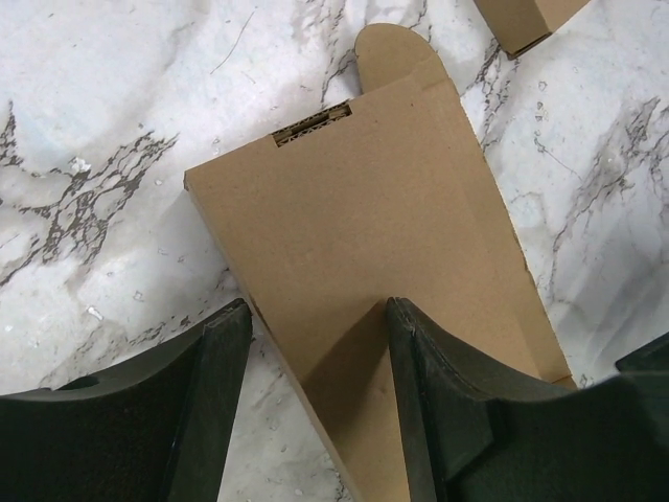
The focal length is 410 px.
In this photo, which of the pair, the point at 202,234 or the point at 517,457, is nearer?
the point at 517,457

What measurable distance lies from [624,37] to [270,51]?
0.232 metres

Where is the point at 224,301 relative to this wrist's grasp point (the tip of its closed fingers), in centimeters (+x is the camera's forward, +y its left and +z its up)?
(3.2, 4.3, -0.2)

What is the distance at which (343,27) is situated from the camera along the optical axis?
7.72 inches

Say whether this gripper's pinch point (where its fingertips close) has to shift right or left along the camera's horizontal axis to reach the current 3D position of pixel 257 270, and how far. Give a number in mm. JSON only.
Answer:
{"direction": "left", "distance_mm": 19}

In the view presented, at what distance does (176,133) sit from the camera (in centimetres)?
17.2

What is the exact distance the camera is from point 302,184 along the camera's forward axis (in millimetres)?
138

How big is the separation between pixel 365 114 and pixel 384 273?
0.057 metres

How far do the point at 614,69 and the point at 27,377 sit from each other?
0.353 metres

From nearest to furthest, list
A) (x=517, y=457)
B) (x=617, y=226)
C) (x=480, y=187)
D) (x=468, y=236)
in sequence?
(x=517, y=457), (x=468, y=236), (x=480, y=187), (x=617, y=226)

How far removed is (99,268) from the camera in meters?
0.164

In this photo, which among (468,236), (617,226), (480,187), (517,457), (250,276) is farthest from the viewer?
(617,226)

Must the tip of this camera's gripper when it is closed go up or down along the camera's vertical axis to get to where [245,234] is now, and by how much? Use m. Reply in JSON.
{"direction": "up", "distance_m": 0.025}

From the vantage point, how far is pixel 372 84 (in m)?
0.193

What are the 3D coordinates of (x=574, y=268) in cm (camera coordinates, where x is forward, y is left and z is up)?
(25.1, -14.6, -0.7)

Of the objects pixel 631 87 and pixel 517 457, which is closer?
pixel 517 457

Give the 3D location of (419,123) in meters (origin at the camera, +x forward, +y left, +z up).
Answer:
(0.151, -0.030, 0.049)

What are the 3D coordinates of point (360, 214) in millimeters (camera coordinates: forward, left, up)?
(145, -8, 15)

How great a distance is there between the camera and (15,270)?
155mm

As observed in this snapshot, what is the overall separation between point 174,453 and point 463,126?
193mm

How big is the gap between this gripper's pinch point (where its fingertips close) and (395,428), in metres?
0.054

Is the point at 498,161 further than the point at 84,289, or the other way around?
the point at 498,161

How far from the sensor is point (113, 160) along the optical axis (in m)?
0.165

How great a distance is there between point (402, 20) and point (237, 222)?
0.147 metres

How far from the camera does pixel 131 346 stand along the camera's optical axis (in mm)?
169

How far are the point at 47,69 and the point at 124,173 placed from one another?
0.153 feet

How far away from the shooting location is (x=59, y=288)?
0.524 ft
